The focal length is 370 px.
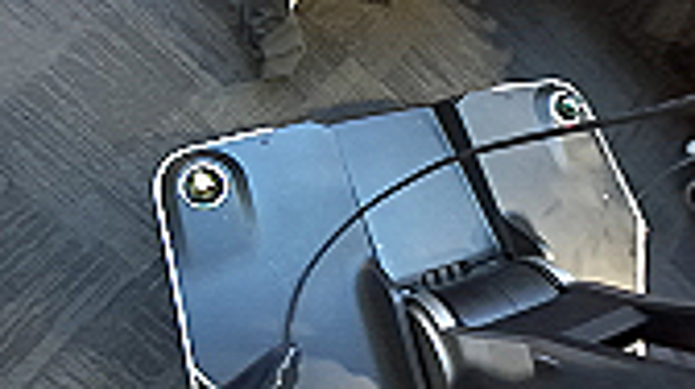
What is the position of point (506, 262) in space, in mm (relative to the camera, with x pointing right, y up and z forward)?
(197, -70, 443)

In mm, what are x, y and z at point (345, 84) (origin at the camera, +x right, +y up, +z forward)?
(6, 254, 785)

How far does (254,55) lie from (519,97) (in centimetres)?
48.6

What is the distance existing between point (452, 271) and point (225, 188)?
12.16 inches

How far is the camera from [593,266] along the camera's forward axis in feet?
1.713

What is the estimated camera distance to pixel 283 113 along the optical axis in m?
0.738

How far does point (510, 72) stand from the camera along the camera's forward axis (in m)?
0.908

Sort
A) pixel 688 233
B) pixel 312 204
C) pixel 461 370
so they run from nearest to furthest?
1. pixel 461 370
2. pixel 312 204
3. pixel 688 233

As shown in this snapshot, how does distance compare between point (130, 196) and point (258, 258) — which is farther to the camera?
point (130, 196)

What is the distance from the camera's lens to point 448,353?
354mm

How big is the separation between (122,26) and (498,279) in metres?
0.747

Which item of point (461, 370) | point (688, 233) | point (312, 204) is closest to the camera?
point (461, 370)

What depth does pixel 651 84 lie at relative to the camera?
1025 mm

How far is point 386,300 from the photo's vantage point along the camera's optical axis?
1.409 ft

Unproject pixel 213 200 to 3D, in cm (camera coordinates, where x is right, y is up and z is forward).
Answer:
(-14.7, 0.5, 42.2)

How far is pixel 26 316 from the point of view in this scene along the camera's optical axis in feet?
1.900

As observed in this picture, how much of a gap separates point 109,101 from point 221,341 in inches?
19.63

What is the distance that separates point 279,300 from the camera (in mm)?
423

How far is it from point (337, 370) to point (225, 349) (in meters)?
0.134

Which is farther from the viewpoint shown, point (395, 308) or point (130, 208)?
point (130, 208)

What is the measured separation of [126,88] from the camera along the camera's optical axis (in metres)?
0.659

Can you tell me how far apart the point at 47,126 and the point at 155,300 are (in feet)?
1.125

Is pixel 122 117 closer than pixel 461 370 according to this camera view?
No
